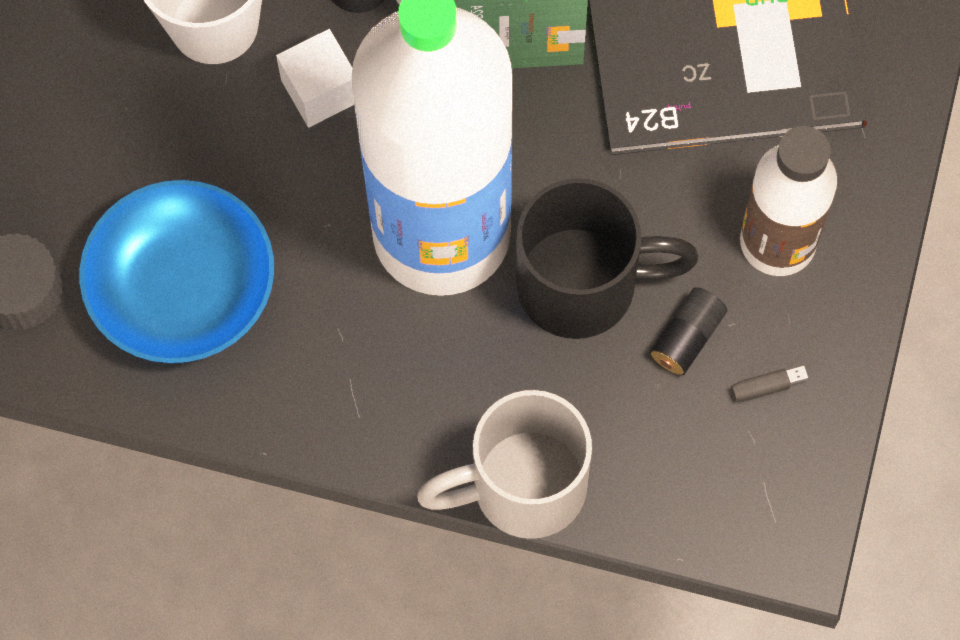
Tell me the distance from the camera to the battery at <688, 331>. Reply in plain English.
From the lens, the battery at <688, 331> is about 1.54 meters away.
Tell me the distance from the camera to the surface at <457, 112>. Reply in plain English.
From the lens, the surface at <457, 112> is about 1.34 meters away.
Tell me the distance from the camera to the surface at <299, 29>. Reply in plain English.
From the lens, the surface at <299, 29> is about 1.64 meters away.
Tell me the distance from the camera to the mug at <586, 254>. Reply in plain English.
From the lens, the mug at <586, 254> is about 1.58 meters away.
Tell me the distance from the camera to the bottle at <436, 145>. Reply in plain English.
From the lens, the bottle at <436, 145> is about 1.35 meters away.
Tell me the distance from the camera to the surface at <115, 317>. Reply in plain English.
From the lens, the surface at <115, 317> is about 1.56 meters away.
